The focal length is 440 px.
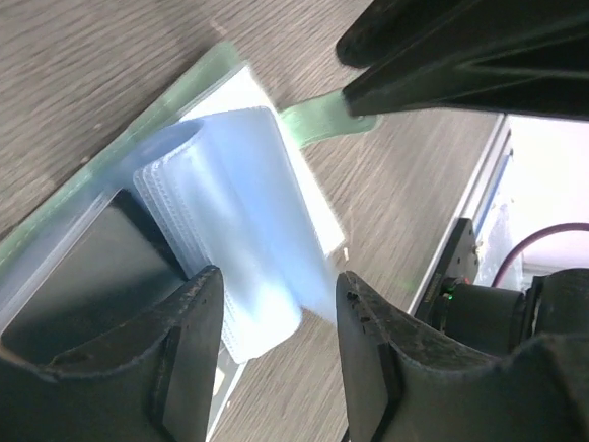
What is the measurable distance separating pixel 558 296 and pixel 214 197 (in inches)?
11.05

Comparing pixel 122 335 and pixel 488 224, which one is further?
pixel 488 224

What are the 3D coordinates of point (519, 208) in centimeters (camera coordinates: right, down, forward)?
(32.5, -1.8, 63.7)

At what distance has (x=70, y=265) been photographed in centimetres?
11.5

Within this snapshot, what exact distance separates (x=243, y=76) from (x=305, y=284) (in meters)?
0.083

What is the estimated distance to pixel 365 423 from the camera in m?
0.093

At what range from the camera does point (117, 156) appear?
138mm

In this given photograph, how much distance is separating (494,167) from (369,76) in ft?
1.459

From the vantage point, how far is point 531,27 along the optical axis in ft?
0.298

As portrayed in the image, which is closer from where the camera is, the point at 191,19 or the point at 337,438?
the point at 191,19

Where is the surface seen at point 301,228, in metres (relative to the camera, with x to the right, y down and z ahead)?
(0.002, 0.003, 0.145)

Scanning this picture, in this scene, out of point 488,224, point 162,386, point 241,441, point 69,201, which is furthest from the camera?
point 488,224

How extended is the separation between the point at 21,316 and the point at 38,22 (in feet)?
0.263

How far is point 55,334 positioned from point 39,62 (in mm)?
75

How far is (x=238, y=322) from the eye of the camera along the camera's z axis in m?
0.160

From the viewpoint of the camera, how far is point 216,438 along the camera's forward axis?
18.5 cm

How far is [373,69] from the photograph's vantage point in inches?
4.91

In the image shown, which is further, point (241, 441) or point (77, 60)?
point (241, 441)

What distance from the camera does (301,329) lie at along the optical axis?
23.0 centimetres

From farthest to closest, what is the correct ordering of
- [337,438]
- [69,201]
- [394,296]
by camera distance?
1. [394,296]
2. [337,438]
3. [69,201]

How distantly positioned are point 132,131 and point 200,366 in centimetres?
8.1

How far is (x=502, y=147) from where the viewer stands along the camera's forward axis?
0.546m

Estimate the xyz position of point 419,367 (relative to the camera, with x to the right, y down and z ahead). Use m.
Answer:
(0.017, 0.020, 0.061)
